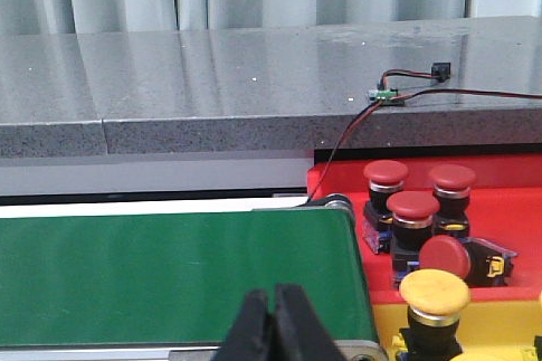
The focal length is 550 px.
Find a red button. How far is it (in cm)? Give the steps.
Location: (444, 254)
Opposite edges: (422, 248), (469, 260)
Span in the image = √((469 − 422)² + (260 − 248)²) = 49 px
Physical span ≈ 3.4 cm
Distance from the camera = focal length × physical span ÷ span in the image = 550 × 3.4 ÷ 49 = 38.2 cm
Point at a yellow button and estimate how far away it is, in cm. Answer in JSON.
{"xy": [439, 293], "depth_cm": 30.9}
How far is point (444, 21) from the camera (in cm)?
108.0
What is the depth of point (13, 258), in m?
0.382
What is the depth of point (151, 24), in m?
1.166
